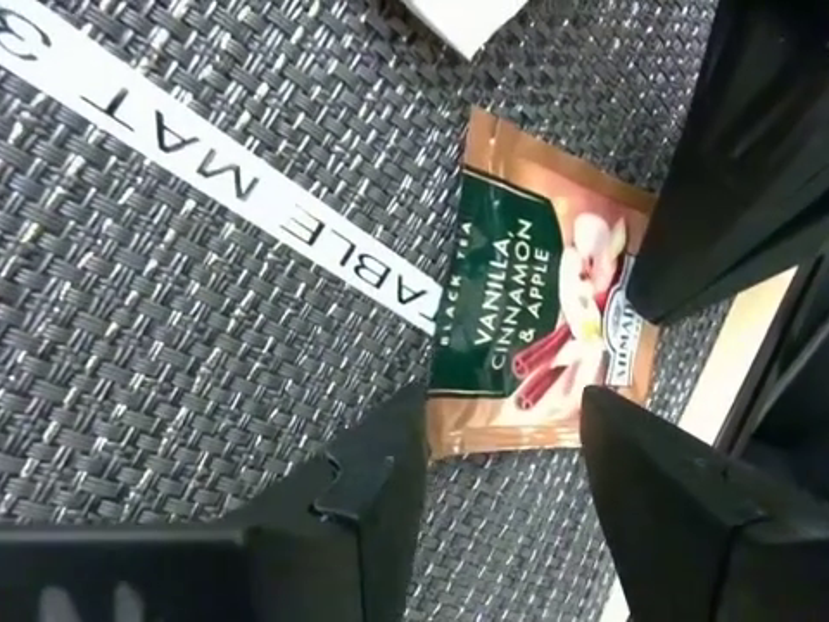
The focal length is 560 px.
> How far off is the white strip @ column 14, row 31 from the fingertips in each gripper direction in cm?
Left 6.6 centimeters, up 6.5 centimeters, back 2.1 centimeters.
